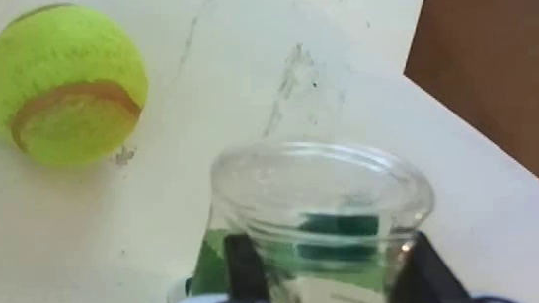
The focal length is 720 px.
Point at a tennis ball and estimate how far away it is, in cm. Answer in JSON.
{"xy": [62, 67], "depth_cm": 25.8}
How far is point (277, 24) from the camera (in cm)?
40.3
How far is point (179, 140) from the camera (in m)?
0.34
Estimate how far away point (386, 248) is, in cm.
17.5
